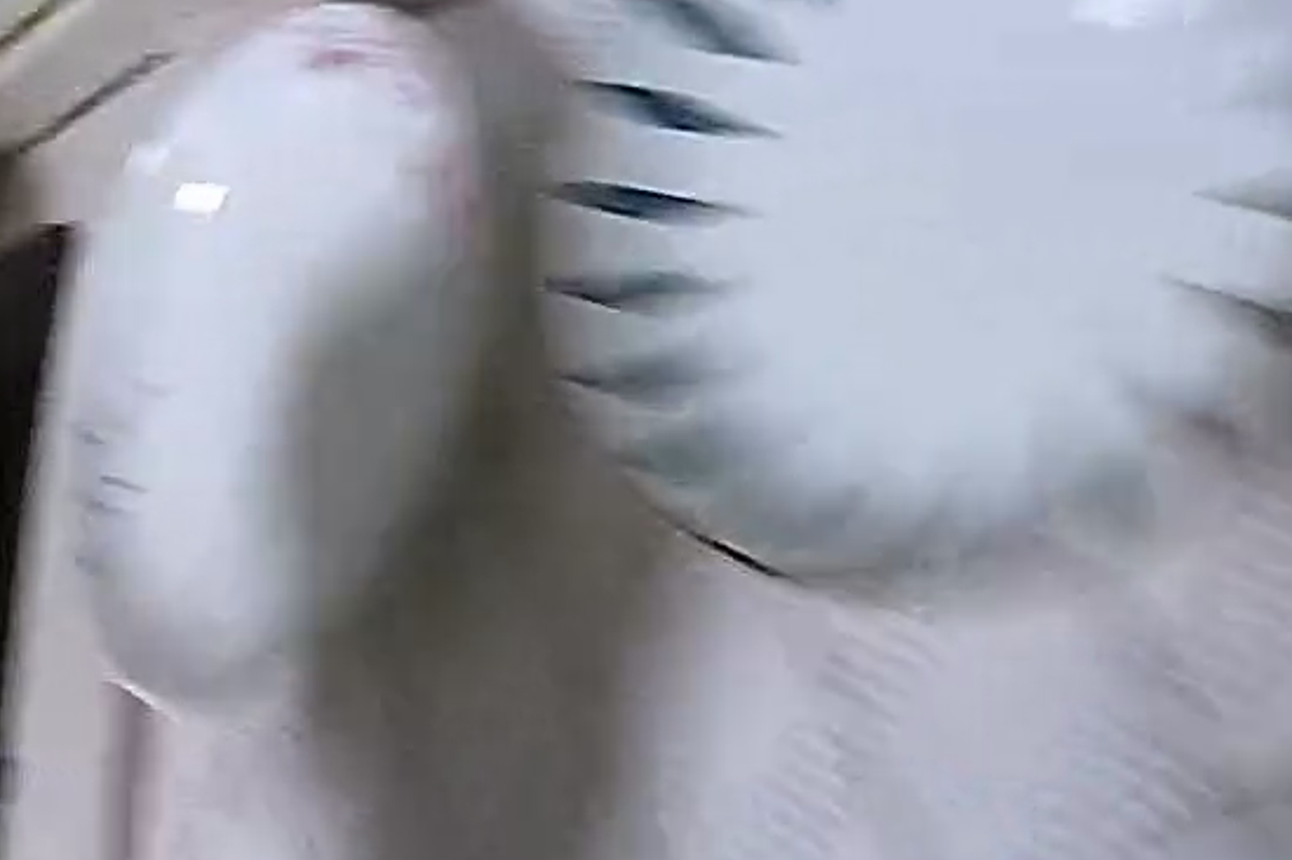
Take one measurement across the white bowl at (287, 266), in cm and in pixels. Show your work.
Actual span: about 21.1 cm
Edges: (231, 706), (326, 5)
Span in the image = sqrt((326 - 231)^2 + (706 - 5)^2) = 707 px
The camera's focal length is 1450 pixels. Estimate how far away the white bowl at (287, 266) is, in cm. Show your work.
Depth = focal length * actual span / span in the image = 1450 * 21.1 / 707 = 43.3 cm
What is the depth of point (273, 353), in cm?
43.3
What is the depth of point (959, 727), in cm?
26.2
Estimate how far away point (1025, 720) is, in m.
0.254
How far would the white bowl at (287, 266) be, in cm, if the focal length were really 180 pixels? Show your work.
Depth = focal length * actual span / span in the image = 180 * 21.1 / 707 = 5.4 cm
